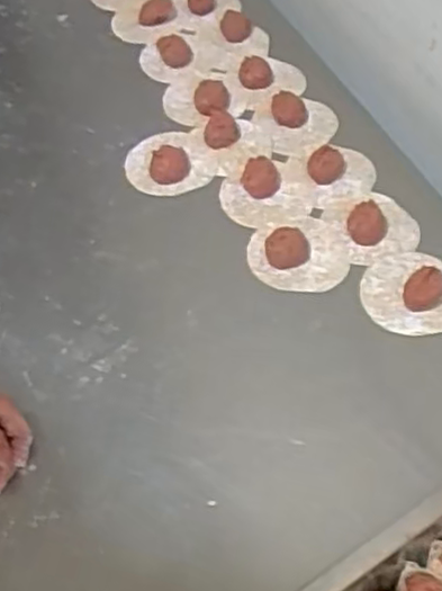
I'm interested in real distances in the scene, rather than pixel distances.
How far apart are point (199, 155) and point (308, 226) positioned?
0.136 m

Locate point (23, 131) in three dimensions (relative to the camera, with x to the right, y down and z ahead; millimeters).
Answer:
(-198, -165, 761)

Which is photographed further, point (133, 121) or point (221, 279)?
point (133, 121)

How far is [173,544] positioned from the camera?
51.2cm

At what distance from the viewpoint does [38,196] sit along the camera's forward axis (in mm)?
703

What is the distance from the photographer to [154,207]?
0.700m

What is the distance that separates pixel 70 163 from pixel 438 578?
0.480 metres

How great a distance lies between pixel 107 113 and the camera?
0.773 m

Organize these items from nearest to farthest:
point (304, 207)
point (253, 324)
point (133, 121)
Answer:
point (253, 324)
point (304, 207)
point (133, 121)

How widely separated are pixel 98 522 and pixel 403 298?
0.294 m

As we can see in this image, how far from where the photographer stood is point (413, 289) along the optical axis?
61.4 centimetres

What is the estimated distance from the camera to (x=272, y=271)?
64.9 centimetres

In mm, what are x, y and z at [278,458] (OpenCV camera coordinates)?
(41, 115, 548)

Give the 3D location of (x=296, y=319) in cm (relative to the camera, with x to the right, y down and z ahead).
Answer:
(6.1, 1.9, 62.3)

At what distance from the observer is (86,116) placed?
0.765 meters

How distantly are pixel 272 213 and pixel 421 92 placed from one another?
200 mm

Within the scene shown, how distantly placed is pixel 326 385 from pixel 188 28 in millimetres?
477

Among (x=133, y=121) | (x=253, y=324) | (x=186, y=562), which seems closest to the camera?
(x=186, y=562)

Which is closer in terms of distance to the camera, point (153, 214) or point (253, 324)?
point (253, 324)

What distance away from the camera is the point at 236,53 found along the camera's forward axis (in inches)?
32.77

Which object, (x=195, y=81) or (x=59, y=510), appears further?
(x=195, y=81)

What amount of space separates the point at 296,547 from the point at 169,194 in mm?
339

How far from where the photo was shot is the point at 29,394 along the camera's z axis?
574 millimetres
